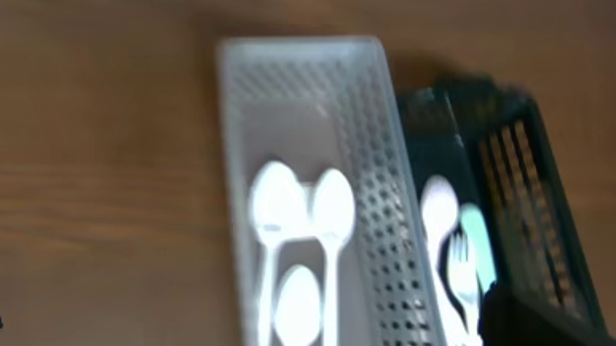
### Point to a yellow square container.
I can't find the yellow square container in this picture.

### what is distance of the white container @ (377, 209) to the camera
Roughly 41.9 centimetres from the viewpoint.

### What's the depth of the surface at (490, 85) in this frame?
It's 43.0 centimetres away.

